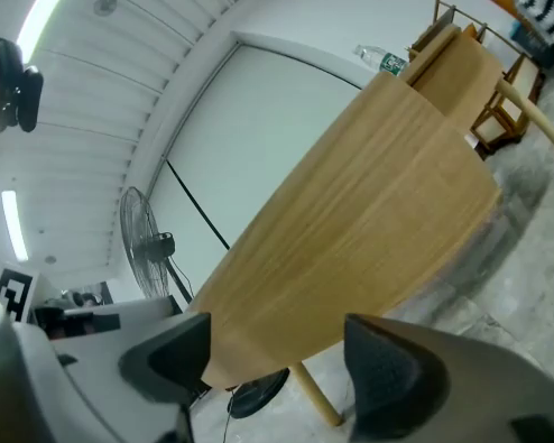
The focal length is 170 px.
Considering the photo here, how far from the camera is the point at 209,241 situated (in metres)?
1.66

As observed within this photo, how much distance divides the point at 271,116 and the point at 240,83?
0.64 meters

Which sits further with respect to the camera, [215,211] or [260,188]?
[215,211]

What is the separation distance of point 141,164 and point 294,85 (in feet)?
6.93

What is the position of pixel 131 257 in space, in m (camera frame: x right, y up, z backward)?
(-0.816, -0.192, -0.766)

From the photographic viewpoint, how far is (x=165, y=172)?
2015 mm

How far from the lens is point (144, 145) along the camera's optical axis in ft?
6.06

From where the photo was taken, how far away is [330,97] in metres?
1.17

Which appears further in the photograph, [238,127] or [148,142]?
[148,142]

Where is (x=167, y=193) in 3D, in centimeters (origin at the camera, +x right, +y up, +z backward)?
(-142.4, 38.4, -199.0)

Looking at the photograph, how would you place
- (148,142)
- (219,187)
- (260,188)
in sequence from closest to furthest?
1. (260,188)
2. (219,187)
3. (148,142)

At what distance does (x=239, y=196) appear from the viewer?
1501 millimetres

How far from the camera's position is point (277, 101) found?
135.1cm

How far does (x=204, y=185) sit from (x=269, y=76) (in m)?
1.26

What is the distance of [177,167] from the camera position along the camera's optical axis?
6.185ft

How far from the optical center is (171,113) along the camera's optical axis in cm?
170.6

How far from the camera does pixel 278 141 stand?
1.35 metres

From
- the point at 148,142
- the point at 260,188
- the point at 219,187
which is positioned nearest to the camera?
the point at 260,188

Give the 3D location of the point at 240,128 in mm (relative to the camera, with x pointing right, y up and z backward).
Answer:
(-339, 889, -1503)

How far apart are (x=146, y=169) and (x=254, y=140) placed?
167.9 cm

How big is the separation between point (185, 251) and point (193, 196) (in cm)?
65.4

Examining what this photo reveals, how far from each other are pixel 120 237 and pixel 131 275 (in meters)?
0.73

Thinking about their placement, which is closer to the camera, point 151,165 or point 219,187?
point 219,187
